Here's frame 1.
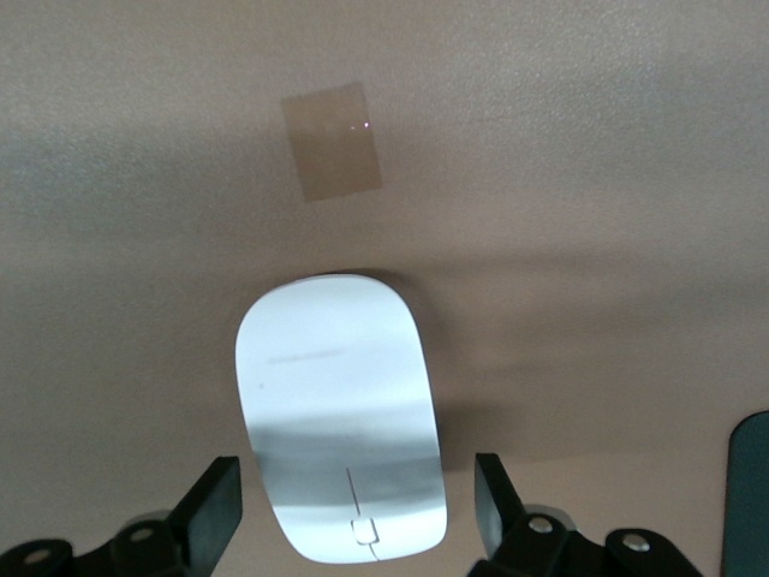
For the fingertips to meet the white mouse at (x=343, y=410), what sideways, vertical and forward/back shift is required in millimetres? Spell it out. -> left three millimetres, up twenty-nine millimetres, back twenty millimetres
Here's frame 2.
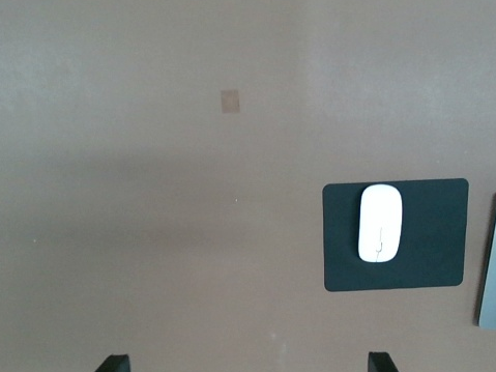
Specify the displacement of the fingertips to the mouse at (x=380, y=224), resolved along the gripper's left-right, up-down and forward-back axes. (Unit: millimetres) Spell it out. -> right one hundred fifty-seven millimetres, up four millimetres, forward four hundred seven millimetres
